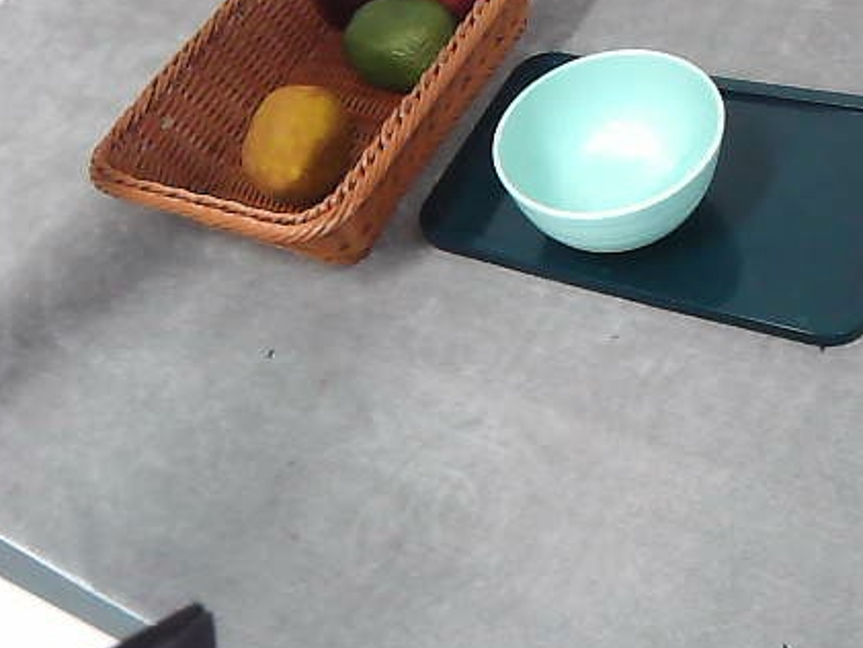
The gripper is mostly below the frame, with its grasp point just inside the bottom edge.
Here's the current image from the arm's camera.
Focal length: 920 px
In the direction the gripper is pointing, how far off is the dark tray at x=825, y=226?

approximately 379 mm

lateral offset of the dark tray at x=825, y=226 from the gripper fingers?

right 141 mm

